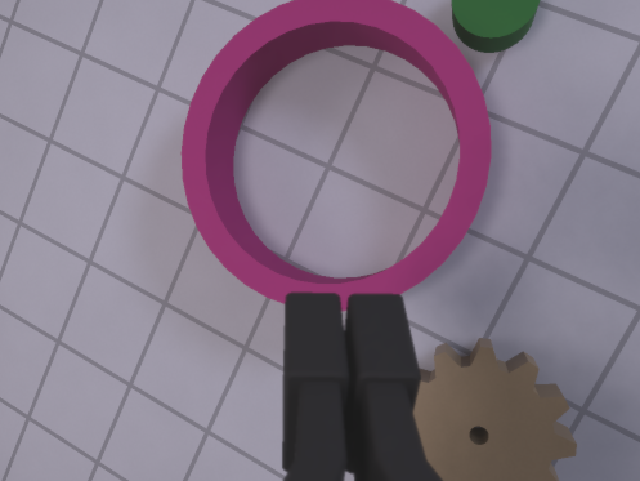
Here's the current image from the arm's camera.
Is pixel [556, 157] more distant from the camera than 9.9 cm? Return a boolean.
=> True
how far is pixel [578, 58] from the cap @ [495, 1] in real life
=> 3.2 cm
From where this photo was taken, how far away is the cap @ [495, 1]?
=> 17.6 cm
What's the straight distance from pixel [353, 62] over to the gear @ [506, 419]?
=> 12.0 cm
